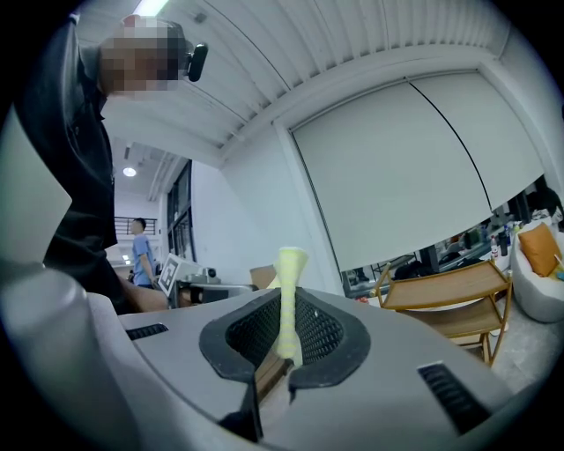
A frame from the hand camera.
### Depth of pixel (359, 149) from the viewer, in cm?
Roughly 114.0 cm from the viewpoint.

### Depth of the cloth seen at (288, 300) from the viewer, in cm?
Roughly 9.7 cm from the viewpoint.

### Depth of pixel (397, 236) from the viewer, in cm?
Roughly 95.4 cm from the viewpoint.

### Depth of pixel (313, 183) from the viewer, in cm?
Roughly 137.9 cm from the viewpoint.

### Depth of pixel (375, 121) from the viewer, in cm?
Roughly 104.1 cm from the viewpoint.

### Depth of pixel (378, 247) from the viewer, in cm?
Roughly 103.4 cm from the viewpoint.

